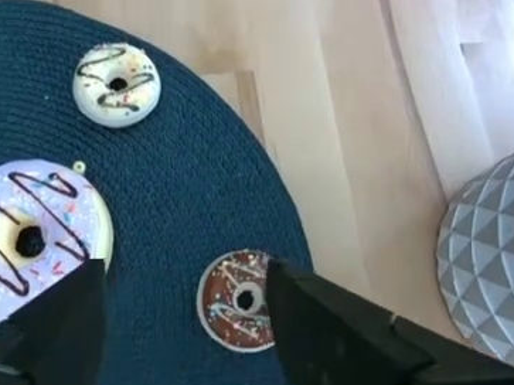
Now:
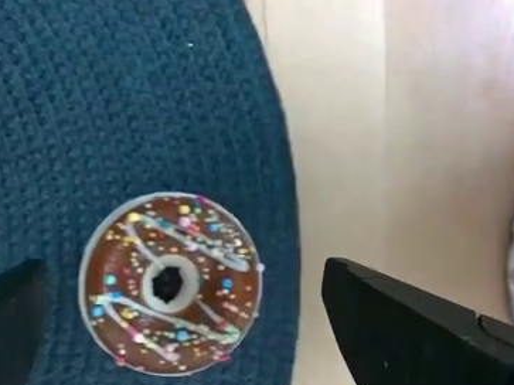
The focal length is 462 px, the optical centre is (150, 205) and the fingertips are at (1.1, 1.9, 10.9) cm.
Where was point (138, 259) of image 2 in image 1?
[230, 285]
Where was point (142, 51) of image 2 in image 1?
[213, 180]
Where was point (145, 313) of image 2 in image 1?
[237, 313]
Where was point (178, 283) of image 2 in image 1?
[250, 299]
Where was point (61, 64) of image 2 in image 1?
[171, 190]
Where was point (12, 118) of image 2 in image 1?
[148, 220]
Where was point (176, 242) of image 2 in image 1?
[248, 274]
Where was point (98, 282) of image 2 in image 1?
[210, 298]
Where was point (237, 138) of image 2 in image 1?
[271, 220]
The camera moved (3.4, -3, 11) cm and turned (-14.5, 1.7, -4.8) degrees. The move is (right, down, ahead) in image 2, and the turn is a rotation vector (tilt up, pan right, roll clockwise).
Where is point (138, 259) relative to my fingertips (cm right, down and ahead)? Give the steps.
Match in image 1: (230, 285)
Lens distortion: small
Without the rotation = (230, 285) rotated by (14.5, -1.7, 4.8) degrees = (213, 173)
Shift in y = 173 − 259 = -86 px
Pixels from centre = 173 − 205 = -32 px
Depth = (focal length × move down − pixels from centre × move ahead) / shift = (462 × (-3) − (-32) × 11) / (-86) = (-1386 − (-352)) / (-86) = -1034 / (-86) = 12.0 cm
Right of the camera = (x − centre x) × depth / focal length = (138 − 150) × 12.0 / 462 = -0.3 cm
Down from the camera = (y − centre y) × depth / focal length = (259 − 205) × 12.0 / 462 = 1.4 cm
From the fingertips = (right, down, depth) − fingertips = (-0.3, 1.4, 12.0) − (1.1, 1.9, 10.9) = (-1.4, -0.5, 1.1) cm
Between the fingers? maybe
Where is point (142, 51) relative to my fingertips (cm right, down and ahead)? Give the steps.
Match in image 1: (213, 180)
Lens distortion: small
Without the rotation = (213, 180) rotated by (14.5, -1.7, 4.8) degrees = (209, 64)
Shift in x = 209 − 142 = 67 px
Pixels from centre = 209 − 150 = 59 px
Depth = (focal length × move right − pixels from centre × move ahead) / shift = (462 × 3.4 − 59 × 11) / 67 = (1570.8 − 649) / 67 = 921.8 / 67 = 13.8 cm
Right of the camera = (x − centre x) × depth / focal length = (142 − 150) × 13.8 / 462 = -0.2 cm
Down from the camera = (y − centre y) × depth / focal length = (51 − 205) × 13.8 / 462 = -4.6 cm
From the fingertips = (right, down, depth) − fingertips = (-0.2, -4.6, 13.8) − (1.1, 1.9, 10.9) = (-1.3, -6.5, 2.9) cm
Between the fingers? no
